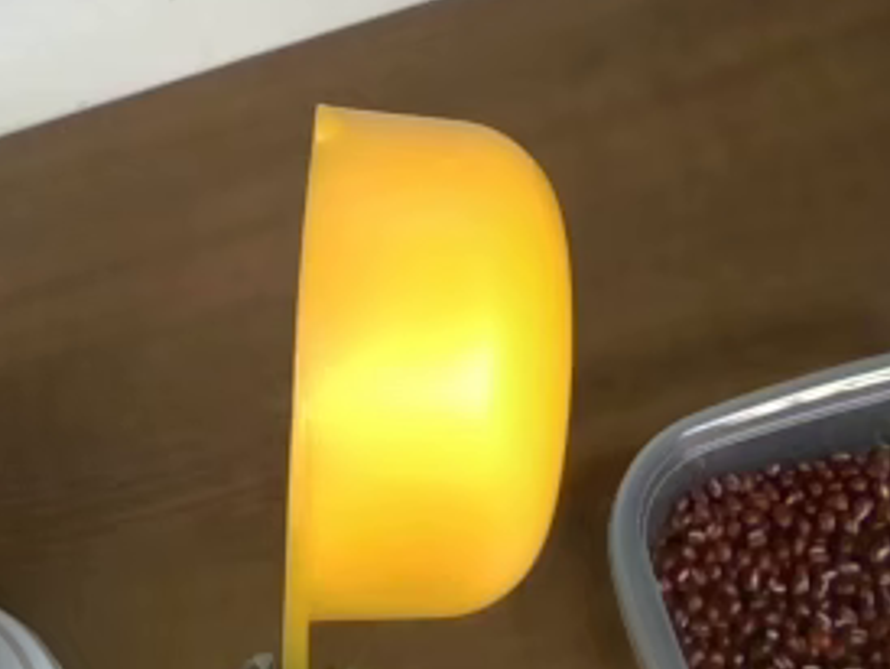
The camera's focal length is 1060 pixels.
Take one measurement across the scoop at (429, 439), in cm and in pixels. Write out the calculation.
True size ≈ 5.4 cm
Opposite edges: (421, 614), (444, 121)
Size in the image = √((444 - 421)² + (614 - 121)²) = 494 px
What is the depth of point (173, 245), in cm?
50.8
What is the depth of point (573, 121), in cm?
48.6
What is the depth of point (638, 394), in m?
0.41
